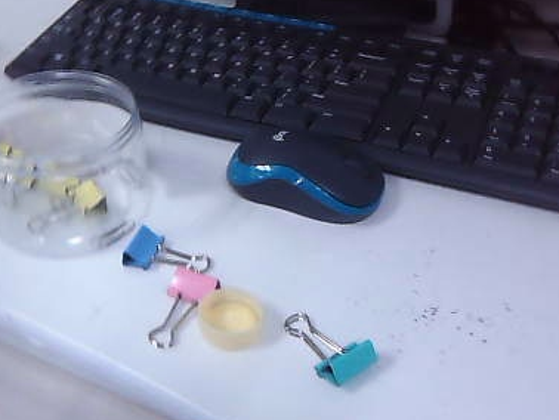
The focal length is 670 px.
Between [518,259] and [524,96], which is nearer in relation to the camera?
[518,259]

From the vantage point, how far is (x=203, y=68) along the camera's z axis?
511mm

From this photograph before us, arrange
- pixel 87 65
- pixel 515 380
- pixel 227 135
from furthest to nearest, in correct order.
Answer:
pixel 87 65, pixel 227 135, pixel 515 380

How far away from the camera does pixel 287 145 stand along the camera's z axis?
1.339 feet

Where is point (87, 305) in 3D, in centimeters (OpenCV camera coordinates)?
(-10.3, 5.1, 35.2)

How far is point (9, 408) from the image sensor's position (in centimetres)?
36.4

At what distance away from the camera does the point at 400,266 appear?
0.38m

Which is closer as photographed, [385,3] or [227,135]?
[227,135]

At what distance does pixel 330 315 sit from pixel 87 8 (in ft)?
1.23

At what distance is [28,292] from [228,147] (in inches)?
6.94

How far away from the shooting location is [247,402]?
30.8cm

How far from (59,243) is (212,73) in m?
0.19

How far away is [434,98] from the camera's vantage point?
479mm

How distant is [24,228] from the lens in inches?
15.54

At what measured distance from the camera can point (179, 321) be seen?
0.34m

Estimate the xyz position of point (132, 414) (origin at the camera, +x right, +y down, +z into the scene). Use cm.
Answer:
(-8.2, 11.5, 36.5)

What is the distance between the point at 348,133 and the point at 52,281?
21.2cm

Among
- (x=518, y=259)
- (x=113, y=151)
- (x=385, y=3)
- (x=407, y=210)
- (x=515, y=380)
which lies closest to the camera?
(x=515, y=380)

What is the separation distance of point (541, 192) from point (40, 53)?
14.92 inches

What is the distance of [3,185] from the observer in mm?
365

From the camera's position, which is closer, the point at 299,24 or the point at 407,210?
the point at 407,210

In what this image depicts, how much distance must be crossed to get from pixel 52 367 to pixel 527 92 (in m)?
0.36

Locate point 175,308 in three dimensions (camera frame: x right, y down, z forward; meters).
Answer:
(-0.055, 0.052, 0.351)
